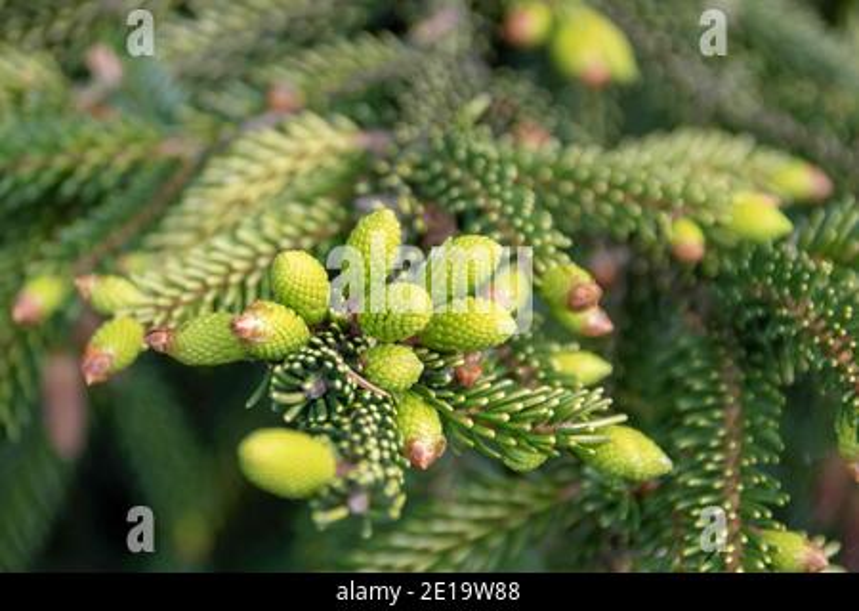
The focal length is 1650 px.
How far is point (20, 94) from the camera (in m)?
0.406
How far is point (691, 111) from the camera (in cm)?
45.0
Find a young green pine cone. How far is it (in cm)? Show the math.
Location: (287, 463)
Edge pixels: (239, 453), (335, 472)
Size in the image = √((335 − 239)² + (472 − 453)²) = 98 px
Actual size ≈ 1.9 cm
Distance = focal length × actual size ÷ size in the image = 1650 × 1.9 ÷ 98 = 32.0 cm
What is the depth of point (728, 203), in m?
0.345
